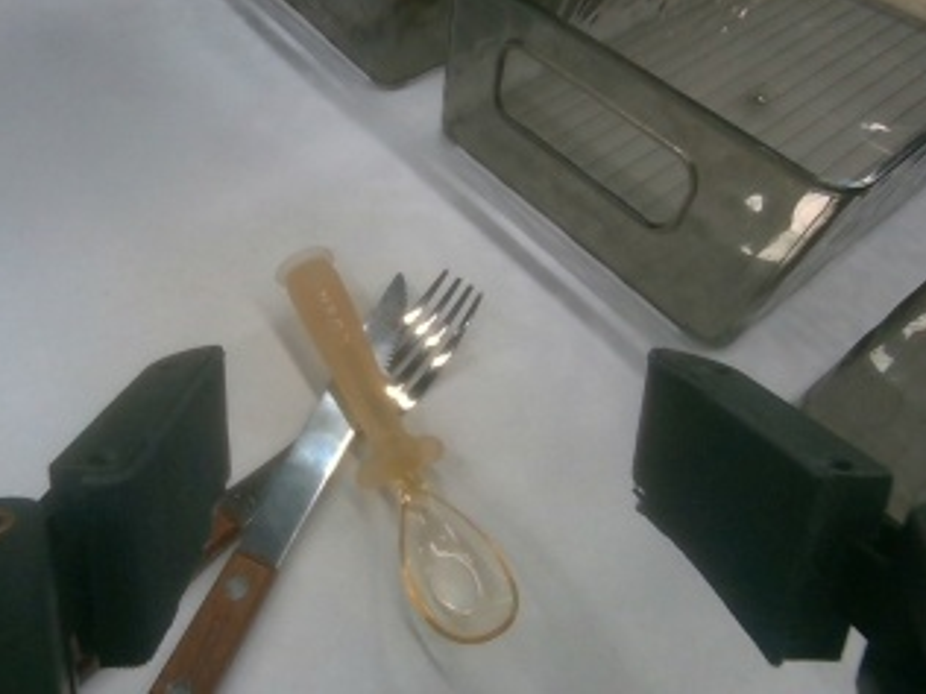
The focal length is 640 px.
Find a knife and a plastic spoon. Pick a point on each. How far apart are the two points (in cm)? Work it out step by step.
Knife: at (209, 645), depth ≈ 16.1 cm
Plastic spoon: at (458, 584), depth ≈ 17.9 cm
Difference across the image ≈ 6.6 cm
Depth difference = 17.9 - 16.1 = 1.8 cm
Total distance = sqrt(difference across the image^2 + depth difference^2) = sqrt(6.6^2 + 1.8^2) = 6.8 cm
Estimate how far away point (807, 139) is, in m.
0.275
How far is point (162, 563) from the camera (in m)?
0.073
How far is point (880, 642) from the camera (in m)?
0.065
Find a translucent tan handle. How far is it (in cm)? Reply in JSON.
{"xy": [402, 452], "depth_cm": 18.6}
